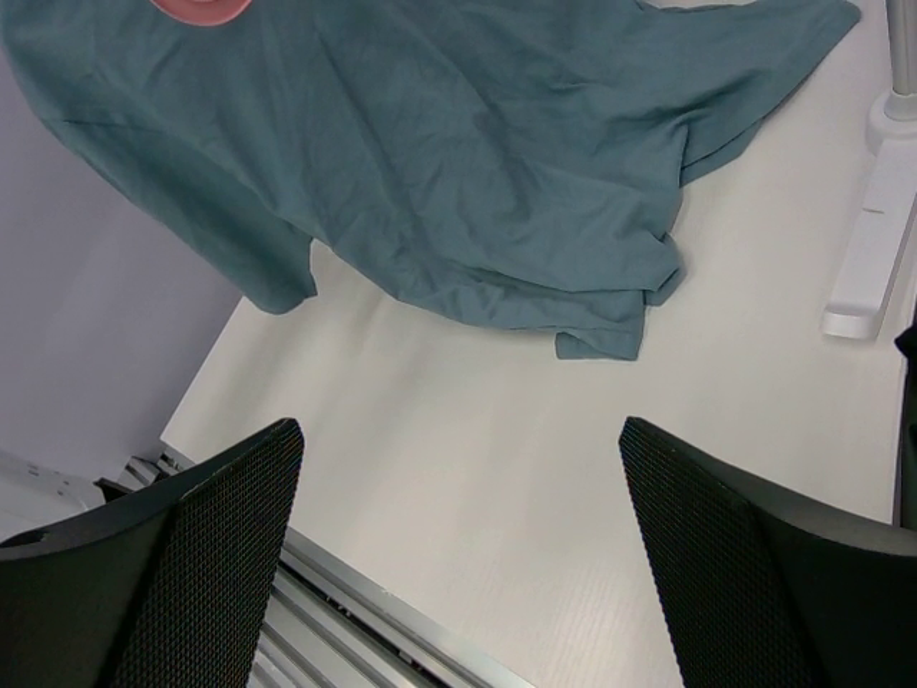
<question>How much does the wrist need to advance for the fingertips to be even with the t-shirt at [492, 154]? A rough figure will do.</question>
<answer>41 cm in the pointing direction.</answer>
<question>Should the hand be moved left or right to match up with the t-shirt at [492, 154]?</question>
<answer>Right, as far as I can tell.</answer>
